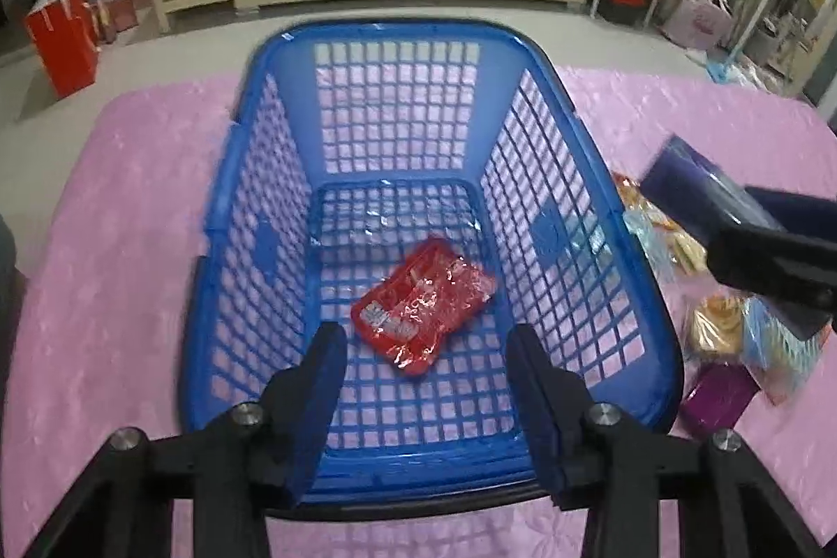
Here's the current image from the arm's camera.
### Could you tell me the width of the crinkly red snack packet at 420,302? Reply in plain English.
The span of the crinkly red snack packet at 420,302 from edge to edge is 5.6 cm.

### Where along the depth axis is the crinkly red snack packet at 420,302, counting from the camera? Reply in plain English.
The camera sees the crinkly red snack packet at 420,302 at a depth of 27.3 cm.

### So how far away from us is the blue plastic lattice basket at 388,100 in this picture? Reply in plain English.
The picture puts the blue plastic lattice basket at 388,100 at a depth of 29.9 cm.

